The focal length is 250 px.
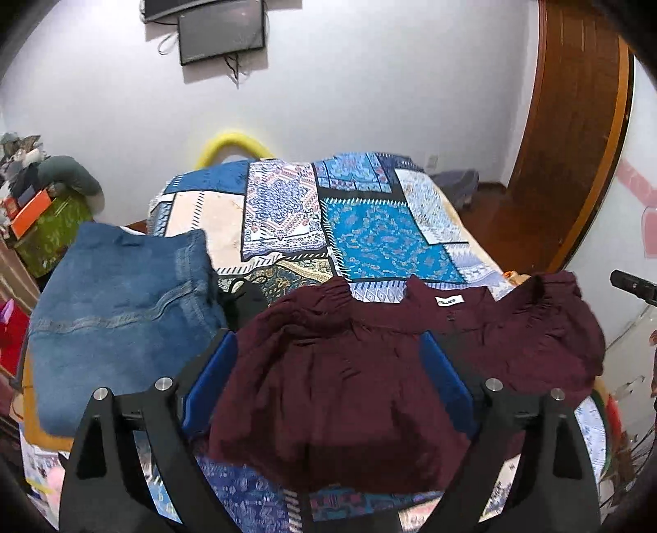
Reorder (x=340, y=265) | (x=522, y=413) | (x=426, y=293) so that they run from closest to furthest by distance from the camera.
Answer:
(x=522, y=413) → (x=426, y=293) → (x=340, y=265)

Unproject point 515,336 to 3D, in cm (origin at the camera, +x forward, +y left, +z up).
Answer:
(27.5, -26.3, -10.1)

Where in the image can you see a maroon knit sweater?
(369,369)

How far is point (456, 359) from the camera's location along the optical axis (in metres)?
0.078

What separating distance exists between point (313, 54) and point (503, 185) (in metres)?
1.857

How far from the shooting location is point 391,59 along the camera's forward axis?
979mm

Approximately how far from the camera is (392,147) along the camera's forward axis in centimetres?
139.3

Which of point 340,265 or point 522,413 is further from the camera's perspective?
point 340,265

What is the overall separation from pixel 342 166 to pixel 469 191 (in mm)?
1149

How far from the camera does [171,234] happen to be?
0.427m

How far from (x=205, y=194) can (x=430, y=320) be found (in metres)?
0.511

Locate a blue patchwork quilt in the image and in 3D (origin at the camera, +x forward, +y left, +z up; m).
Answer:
(369, 229), at (0.523, -0.084, 0.076)

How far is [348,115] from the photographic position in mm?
1191

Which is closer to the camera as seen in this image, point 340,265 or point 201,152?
point 340,265

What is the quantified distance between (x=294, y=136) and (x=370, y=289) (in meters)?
1.131

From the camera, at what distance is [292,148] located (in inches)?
49.39

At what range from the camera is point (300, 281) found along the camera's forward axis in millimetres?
376

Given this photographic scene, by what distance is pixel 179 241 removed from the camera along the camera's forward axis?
0.241 meters

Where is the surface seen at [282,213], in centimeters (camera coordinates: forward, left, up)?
(52.8, 10.1, 11.1)
